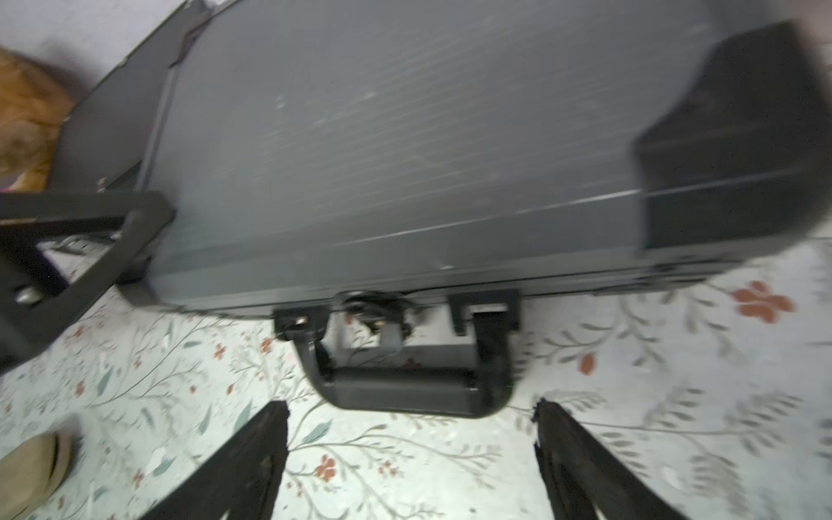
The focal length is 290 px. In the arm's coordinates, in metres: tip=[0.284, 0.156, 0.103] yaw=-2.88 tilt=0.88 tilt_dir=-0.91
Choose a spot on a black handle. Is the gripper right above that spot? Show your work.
Black handle: at (466, 392)
Going straight down, the gripper lands at: (468, 398)
Gap right in the image ≈ 0.000 m
Gap up in the image ≈ 0.002 m
Image right, in the arm's axes = (cos(yaw), sin(yaw)) = (cos(-2.88), sin(-2.88)) = (-0.966, -0.259)
Image up, in the arm's axes = (-sin(yaw), cos(yaw)) = (0.259, -0.966)
Move = gap right × image right + gap up × image up = 0.000 × (-0.966, -0.259) + 0.002 × (0.259, -0.966) = (0.001, -0.002) m
New position = tip + move = (0.284, 0.156) + (0.001, -0.002) = (0.285, 0.154) m
Distance to move = √(0.001² + (-0.002)²) = 0.002 m
Lined up (within 0.02 m)? 0.002 < 0.02, so yes
